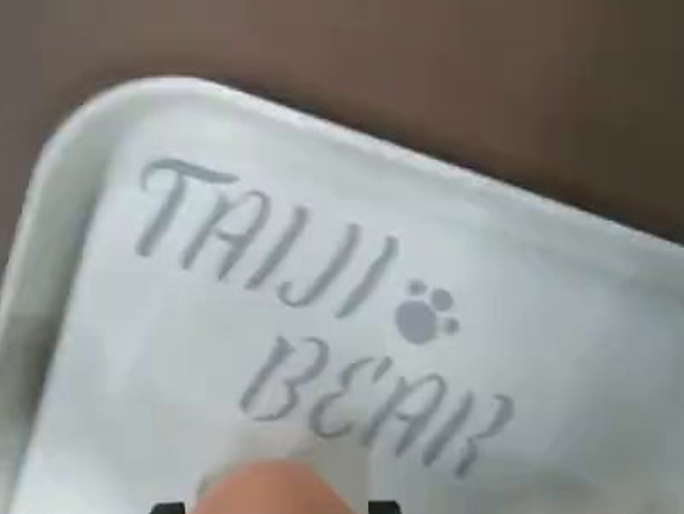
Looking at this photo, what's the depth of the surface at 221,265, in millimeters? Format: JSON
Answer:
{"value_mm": 159}
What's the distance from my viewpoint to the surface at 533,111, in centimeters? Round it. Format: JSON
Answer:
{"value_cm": 17}
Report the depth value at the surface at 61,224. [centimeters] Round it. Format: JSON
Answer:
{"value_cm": 16}
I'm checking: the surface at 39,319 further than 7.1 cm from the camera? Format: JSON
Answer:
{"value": true}
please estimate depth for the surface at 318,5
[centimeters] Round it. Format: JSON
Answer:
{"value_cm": 16}
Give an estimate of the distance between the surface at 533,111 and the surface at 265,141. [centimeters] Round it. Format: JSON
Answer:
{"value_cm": 7}
